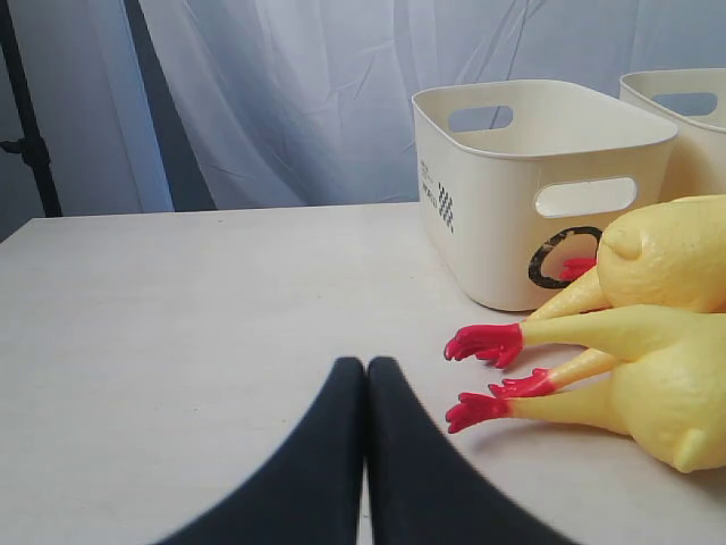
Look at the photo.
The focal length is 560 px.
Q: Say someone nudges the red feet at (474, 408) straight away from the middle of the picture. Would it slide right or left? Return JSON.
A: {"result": "right"}
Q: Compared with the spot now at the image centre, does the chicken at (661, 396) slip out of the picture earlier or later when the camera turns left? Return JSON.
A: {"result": "earlier"}
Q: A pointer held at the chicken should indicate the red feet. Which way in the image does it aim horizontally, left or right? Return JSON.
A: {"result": "left"}
